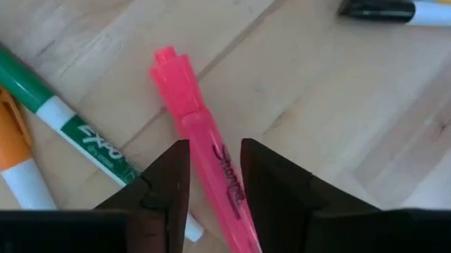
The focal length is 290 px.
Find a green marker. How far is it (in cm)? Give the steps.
Pixel: (26, 86)
Opposite edges: (31, 111), (50, 90)
Size in the image = sqrt((50 - 31)^2 + (111 - 90)^2) = 28 px
Physical size: about 1.1 cm
Distance = focal length * physical size / size in the image = 290 * 1.1 / 28 = 11.4 cm
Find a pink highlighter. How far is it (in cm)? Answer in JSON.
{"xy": [173, 74], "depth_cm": 12.1}
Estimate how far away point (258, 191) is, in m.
0.09
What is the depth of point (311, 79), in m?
0.15
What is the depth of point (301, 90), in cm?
14.7
